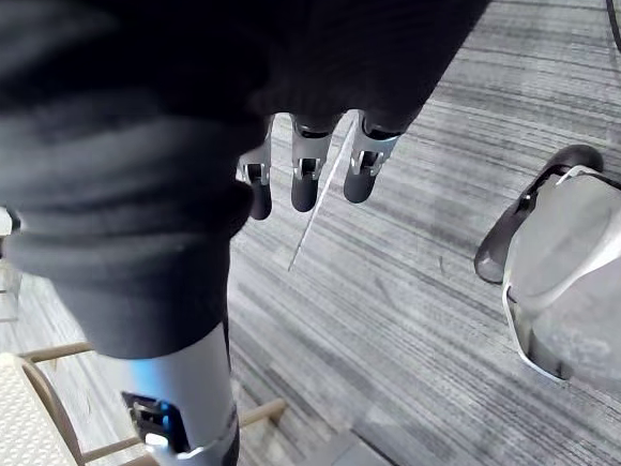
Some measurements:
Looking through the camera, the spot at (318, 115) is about 9.3 cm away.
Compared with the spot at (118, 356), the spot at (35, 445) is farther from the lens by 28.7 cm.
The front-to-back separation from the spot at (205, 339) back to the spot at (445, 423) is 43.0 cm.
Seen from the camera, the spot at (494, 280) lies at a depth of 46.4 cm.
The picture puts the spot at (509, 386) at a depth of 45.3 cm.
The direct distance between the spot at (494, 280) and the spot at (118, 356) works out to 50.1 cm.
